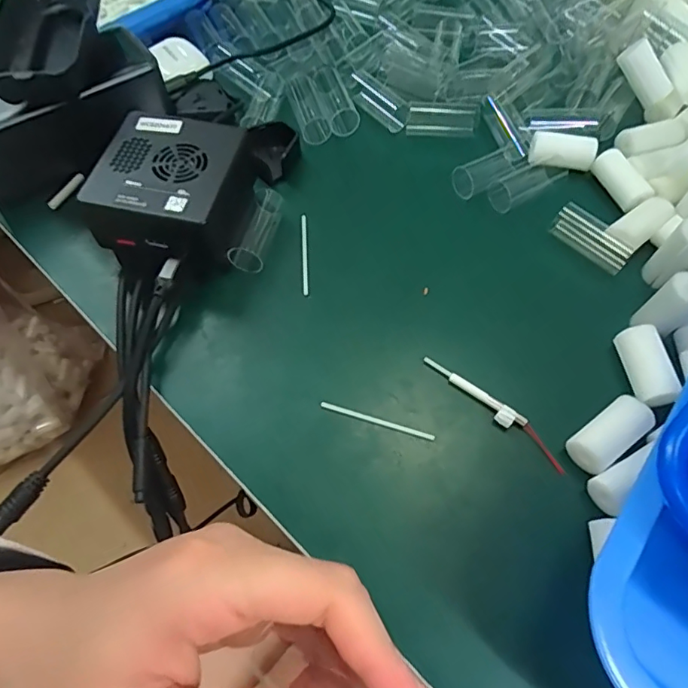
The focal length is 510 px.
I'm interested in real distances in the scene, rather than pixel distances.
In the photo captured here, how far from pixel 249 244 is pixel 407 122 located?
0.509 ft

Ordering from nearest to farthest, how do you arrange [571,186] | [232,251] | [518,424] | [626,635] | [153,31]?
[626,635]
[518,424]
[232,251]
[571,186]
[153,31]

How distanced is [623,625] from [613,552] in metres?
0.025

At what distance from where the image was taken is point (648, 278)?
0.306 metres

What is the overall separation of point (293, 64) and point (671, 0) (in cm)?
29.0

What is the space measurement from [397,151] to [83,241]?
219 millimetres

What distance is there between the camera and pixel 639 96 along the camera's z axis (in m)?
0.369

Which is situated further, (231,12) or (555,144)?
(231,12)

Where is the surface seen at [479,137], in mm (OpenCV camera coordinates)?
(95, -145, 364)

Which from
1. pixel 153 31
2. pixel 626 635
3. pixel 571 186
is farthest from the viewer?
pixel 153 31

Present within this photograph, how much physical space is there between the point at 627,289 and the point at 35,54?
38.7cm

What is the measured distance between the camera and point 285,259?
308mm

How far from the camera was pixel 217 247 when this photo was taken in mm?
288

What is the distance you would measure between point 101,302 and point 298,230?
124 mm

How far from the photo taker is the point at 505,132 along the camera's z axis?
362 millimetres

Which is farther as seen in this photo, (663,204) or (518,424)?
(663,204)

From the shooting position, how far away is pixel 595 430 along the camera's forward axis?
0.249m

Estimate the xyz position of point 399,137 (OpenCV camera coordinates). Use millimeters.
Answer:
(40, -148, 371)

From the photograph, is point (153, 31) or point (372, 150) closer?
point (372, 150)

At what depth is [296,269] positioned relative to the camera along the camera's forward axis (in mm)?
307

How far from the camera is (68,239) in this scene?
0.319m

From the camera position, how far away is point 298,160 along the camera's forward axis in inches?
14.07

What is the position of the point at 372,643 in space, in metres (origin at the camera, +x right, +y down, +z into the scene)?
(0.008, 0.079, 0.131)
